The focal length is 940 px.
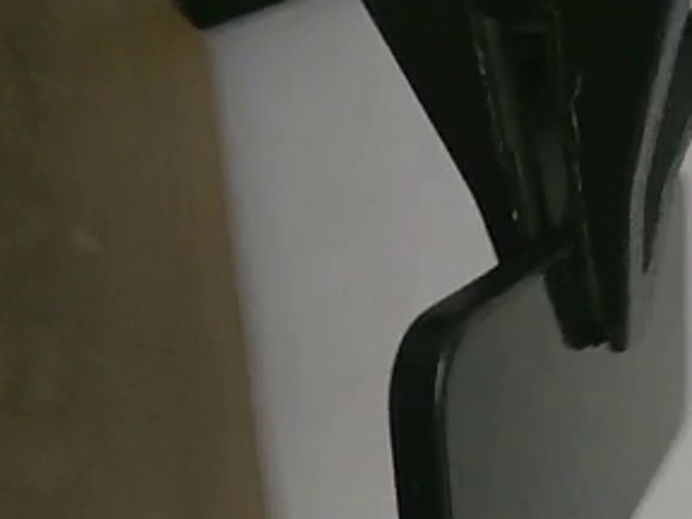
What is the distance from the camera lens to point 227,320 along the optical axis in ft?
1.933

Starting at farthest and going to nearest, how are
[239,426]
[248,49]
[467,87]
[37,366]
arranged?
[248,49], [239,426], [37,366], [467,87]

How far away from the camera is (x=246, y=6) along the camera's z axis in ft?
2.431

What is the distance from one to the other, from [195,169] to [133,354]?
16.6 centimetres

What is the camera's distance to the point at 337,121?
2.243 feet

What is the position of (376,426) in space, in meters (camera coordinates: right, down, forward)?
(0.020, 0.109, 0.609)

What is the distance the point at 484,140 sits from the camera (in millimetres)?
157

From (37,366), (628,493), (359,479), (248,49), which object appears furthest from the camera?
(248,49)

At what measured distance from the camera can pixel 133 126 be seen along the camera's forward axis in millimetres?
550

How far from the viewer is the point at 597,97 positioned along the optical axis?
0.464ft

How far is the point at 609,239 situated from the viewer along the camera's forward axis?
0.502 ft

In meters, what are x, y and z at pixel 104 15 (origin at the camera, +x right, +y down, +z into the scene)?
(-0.133, -0.135, 0.554)

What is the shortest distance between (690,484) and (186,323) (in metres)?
0.305

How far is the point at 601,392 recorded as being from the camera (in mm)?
175

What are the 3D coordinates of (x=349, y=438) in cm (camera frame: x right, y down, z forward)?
(0.3, 11.8, 61.4)

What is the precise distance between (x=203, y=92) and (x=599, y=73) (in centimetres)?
53.5

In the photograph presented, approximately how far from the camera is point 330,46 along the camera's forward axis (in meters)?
0.704

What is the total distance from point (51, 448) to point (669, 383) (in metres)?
0.275

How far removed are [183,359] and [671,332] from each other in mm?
343

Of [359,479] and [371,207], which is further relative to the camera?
[371,207]

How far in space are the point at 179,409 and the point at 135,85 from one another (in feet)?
0.631

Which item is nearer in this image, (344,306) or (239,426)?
(239,426)

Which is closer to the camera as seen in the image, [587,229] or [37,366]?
[587,229]
